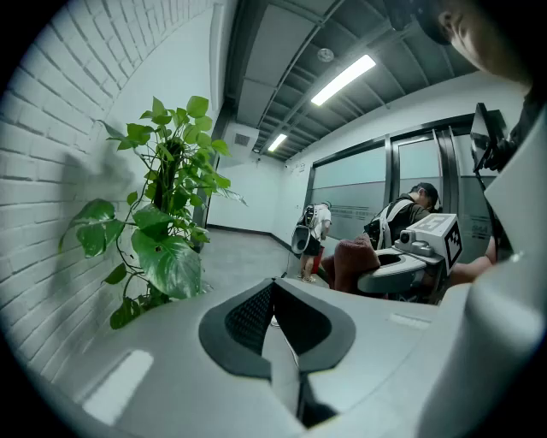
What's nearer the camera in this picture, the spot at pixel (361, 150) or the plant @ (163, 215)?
The plant @ (163, 215)
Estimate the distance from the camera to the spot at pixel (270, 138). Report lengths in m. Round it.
About 3.5 metres
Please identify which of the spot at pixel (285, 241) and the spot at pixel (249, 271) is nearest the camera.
The spot at pixel (249, 271)
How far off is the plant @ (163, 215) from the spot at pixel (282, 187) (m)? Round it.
About 4.6 metres
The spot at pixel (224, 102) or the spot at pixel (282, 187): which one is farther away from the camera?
The spot at pixel (282, 187)
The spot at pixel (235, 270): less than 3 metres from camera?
Yep
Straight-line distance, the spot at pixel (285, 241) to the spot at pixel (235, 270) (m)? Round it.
About 2.2 metres
